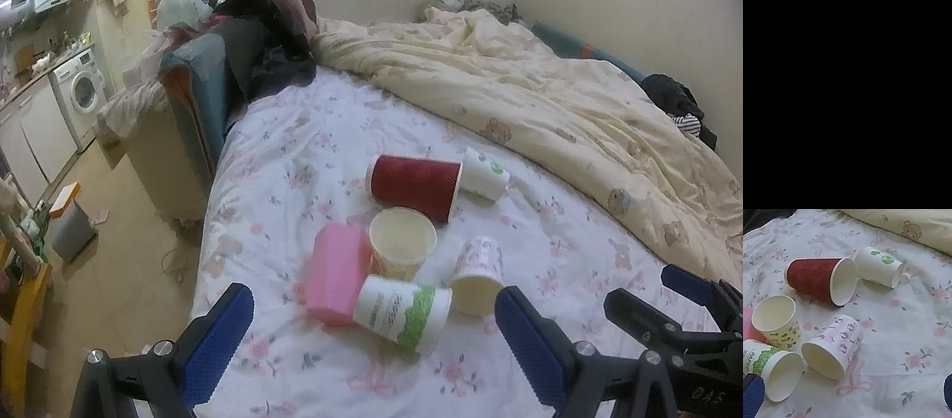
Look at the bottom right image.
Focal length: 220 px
The distance of the red ribbed cup located at [820, 284] from the pink-patterned cup located at [834, 346] is about 13.7 cm.
The width across the pink-patterned cup located at [834, 346] works out to 5.5 cm.
Relative to the camera, the yellow-patterned cup located at [777, 321] sits at a depth of 30.3 cm.
From where the picture was taken, the pink-patterned cup located at [834, 346] is about 26.8 cm away.
The span of the pink-patterned cup located at [834, 346] along its longest direction is 9.0 cm.
